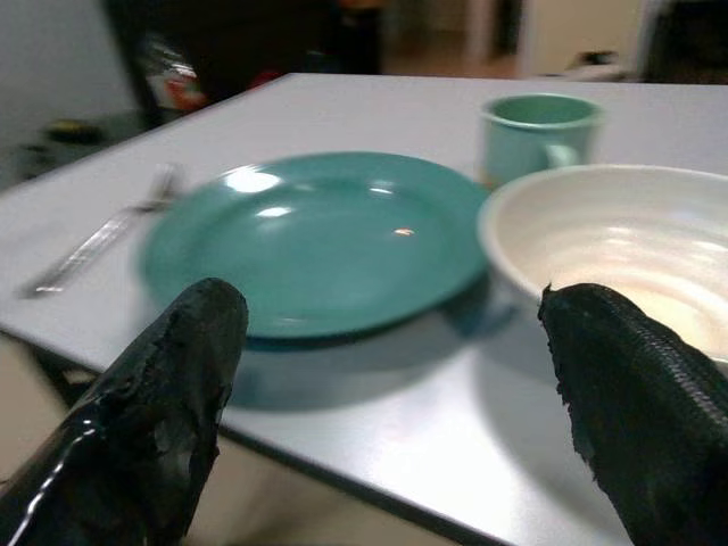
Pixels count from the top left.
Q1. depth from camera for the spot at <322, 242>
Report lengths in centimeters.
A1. Depth: 31.1 cm.

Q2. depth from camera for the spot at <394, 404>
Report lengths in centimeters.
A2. Somewhere near 20.4 cm.

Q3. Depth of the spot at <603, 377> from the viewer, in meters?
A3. Estimated at 0.076 m.

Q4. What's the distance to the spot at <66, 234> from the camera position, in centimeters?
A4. Estimated at 37.9 cm.

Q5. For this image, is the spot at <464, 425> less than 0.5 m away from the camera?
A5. Yep.

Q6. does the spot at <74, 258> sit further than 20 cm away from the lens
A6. Yep.

